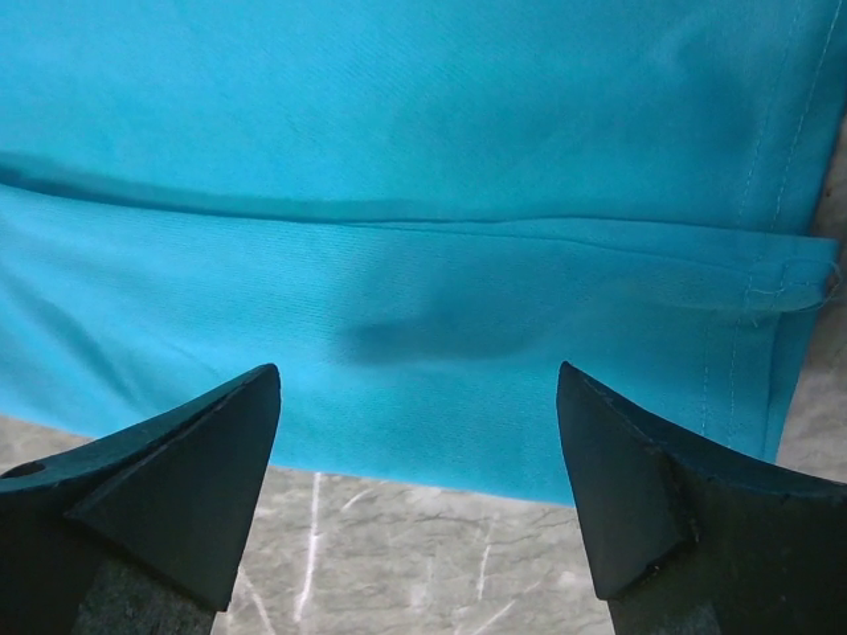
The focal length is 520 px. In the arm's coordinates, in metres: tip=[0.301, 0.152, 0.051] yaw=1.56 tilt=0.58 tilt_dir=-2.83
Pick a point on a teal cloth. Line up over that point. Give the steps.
Teal cloth: at (416, 204)
Spot straight below the gripper: (441, 333)
Offset right in the image ≈ -0.008 m
Offset up in the image ≈ 0.045 m
Image right, in the arm's axes = (cos(yaw), sin(yaw)) = (cos(1.56), sin(1.56)) = (0.011, 1.000)
Image up, in the arm's axes = (-sin(yaw), cos(yaw)) = (-1.000, 0.011)
Move = offset right × image right + offset up × image up = -0.008 × (0.011, 1.000) + 0.045 × (-1.000, 0.011) = (-0.045, -0.008) m
Goal = tip + move = (0.301, 0.152) + (-0.045, -0.008) = (0.256, 0.144) m
Length of the move = √((-0.045)² + (-0.008)²) = 0.046 m
Lined up already (within 0.02 m)? 0.046 ≥ 0.02, so no
